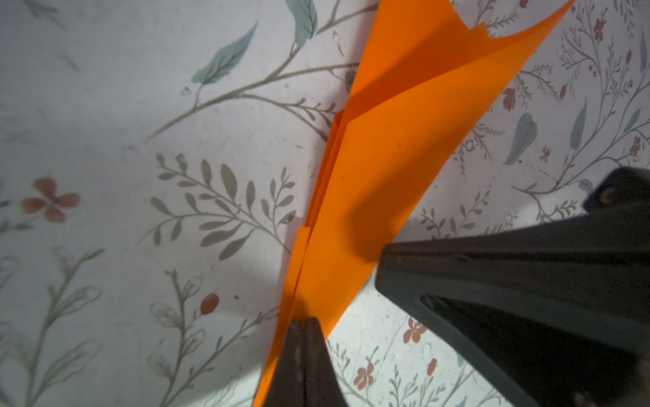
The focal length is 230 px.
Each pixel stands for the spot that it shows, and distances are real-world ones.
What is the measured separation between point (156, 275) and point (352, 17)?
0.117 metres

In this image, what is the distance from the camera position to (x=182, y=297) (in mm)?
82

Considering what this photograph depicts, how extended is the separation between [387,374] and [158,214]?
0.431 ft

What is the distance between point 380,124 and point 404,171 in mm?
24

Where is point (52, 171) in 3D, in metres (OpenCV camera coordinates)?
(-0.073, -0.008, 0.066)

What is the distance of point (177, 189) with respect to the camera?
0.254ft

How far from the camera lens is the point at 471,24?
112mm

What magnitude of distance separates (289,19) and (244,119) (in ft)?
0.125

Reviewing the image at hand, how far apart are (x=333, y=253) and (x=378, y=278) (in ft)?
0.067

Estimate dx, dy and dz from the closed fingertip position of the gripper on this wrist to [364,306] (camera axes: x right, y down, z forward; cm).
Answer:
(2.9, -0.3, 1.6)

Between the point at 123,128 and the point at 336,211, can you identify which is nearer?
the point at 123,128

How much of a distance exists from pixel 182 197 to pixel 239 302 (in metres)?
0.043

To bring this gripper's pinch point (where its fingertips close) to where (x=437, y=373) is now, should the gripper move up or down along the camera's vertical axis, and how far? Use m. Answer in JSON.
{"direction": "down", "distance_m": 0.044}

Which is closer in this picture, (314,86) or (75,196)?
(75,196)

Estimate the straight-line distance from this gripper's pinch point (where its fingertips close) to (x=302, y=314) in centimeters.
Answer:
0.7

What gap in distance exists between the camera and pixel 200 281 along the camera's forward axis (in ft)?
0.273

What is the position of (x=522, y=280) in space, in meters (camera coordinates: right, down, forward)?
(0.058, 0.020, 0.060)

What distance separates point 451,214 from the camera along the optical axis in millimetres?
123

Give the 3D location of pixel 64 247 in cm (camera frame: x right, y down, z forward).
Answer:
(-7.3, 1.3, 6.9)

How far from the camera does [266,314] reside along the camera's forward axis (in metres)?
0.093

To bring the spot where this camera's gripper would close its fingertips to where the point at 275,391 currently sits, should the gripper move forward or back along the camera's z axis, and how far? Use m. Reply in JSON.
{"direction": "back", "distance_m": 0.034}

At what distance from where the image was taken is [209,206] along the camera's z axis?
81 millimetres

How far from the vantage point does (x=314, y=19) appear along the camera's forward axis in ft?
0.282

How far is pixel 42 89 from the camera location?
63 millimetres
